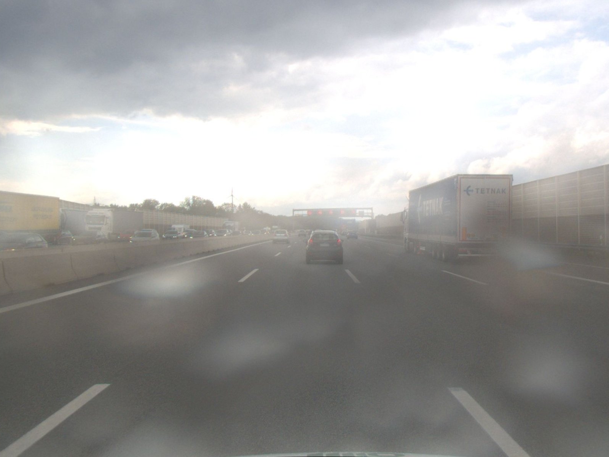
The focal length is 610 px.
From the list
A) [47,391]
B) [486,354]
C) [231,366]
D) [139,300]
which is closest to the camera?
[47,391]

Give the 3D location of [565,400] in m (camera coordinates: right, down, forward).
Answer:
(2.39, 1.50, 5.57)

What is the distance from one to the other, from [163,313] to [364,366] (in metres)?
5.51

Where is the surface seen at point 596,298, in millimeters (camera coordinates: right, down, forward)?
(6717, 1529, 13959)

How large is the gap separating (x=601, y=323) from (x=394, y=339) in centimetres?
404

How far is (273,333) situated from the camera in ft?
29.9

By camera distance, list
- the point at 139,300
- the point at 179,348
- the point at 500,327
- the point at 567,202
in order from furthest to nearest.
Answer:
the point at 567,202, the point at 139,300, the point at 500,327, the point at 179,348

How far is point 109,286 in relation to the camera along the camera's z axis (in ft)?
54.9

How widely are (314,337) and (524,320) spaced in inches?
157

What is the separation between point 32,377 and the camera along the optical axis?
21.2 feet

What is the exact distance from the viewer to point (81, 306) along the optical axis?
12.1 meters

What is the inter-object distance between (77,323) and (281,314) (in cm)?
343

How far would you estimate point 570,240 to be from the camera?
1772 inches

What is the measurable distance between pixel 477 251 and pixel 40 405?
23.8 meters

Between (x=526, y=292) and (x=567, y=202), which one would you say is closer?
(x=526, y=292)

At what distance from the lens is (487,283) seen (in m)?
17.7

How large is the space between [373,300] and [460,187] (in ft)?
51.3

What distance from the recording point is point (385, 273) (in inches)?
848

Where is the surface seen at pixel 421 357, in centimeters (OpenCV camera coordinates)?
(143, 151, 748)

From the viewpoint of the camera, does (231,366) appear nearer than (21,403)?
No

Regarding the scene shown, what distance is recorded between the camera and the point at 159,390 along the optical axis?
6.01m

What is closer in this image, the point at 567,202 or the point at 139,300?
the point at 139,300

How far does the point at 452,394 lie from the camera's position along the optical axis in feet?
18.8
